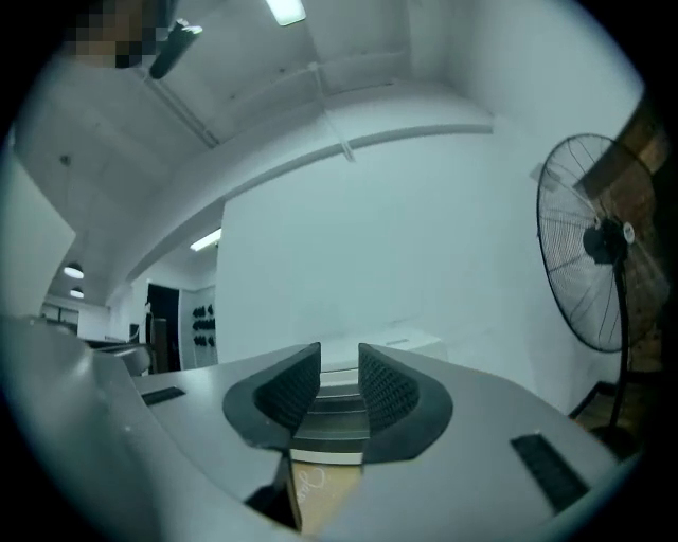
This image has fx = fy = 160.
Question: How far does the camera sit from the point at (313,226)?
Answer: Around 32.1 inches

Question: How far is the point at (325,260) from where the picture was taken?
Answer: Around 29.3 inches

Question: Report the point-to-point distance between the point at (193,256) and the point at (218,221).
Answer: Around 135.9 inches

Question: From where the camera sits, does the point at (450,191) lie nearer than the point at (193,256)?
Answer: Yes

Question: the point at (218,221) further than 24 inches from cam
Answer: Yes

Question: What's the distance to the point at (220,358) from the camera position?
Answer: Around 28.7 inches

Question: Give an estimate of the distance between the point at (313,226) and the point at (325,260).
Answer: Around 8.4 inches

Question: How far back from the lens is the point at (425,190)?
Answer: Around 28.8 inches

